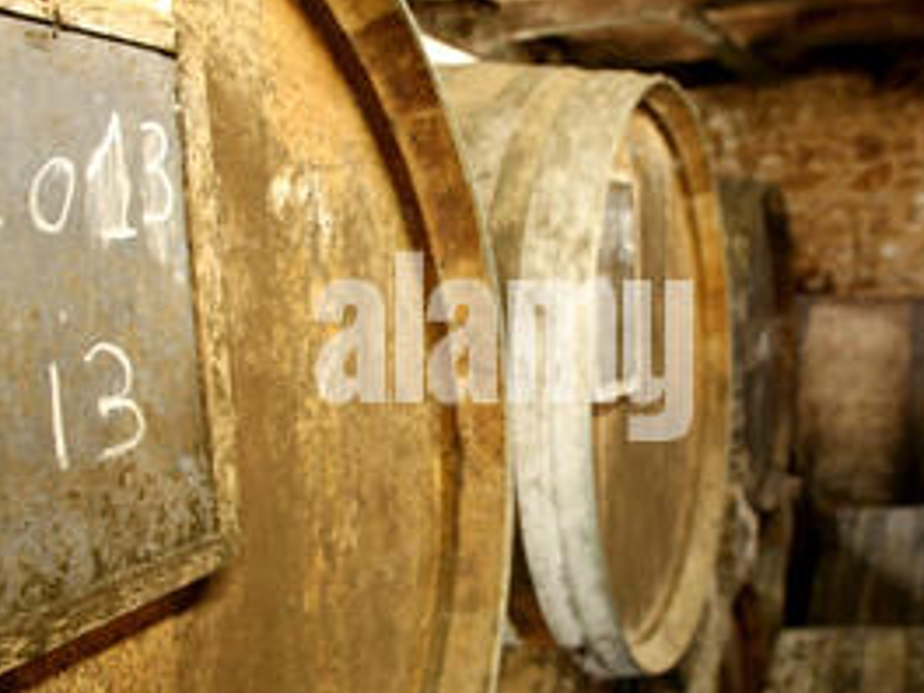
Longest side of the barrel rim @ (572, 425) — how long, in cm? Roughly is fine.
55 centimetres

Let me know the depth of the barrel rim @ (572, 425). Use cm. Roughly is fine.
89 centimetres

